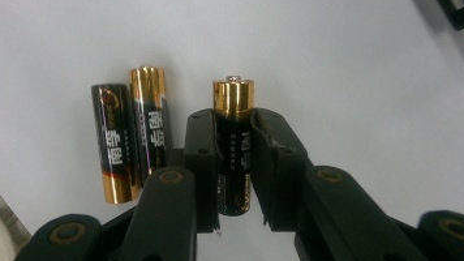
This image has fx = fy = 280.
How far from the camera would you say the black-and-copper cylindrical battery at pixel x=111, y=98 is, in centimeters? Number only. 11.1
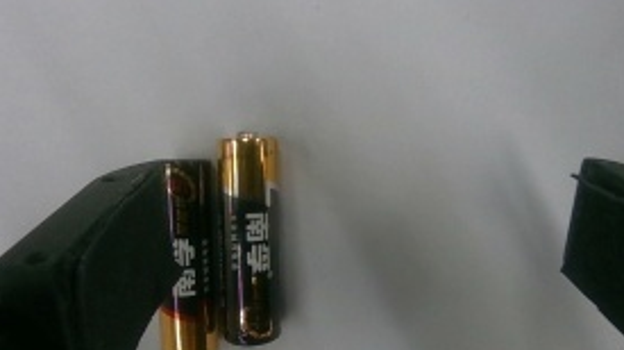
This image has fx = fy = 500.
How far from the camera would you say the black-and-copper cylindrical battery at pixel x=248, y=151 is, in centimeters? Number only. 11.3
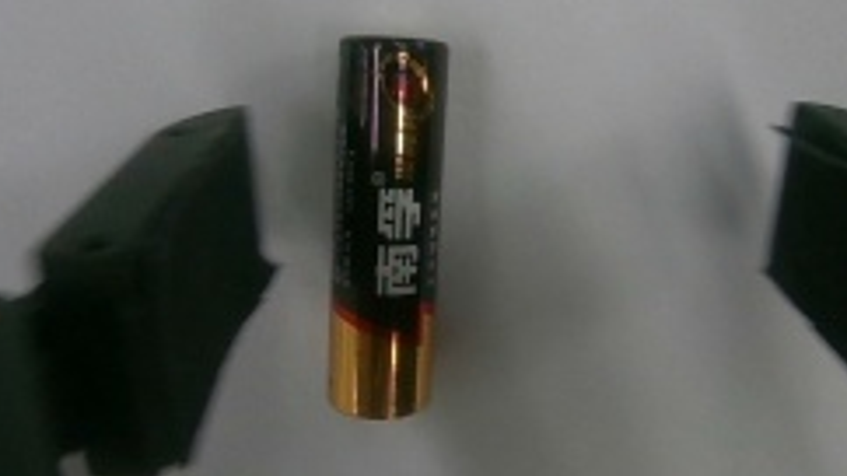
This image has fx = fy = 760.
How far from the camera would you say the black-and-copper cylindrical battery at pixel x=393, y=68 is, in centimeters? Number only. 9.2
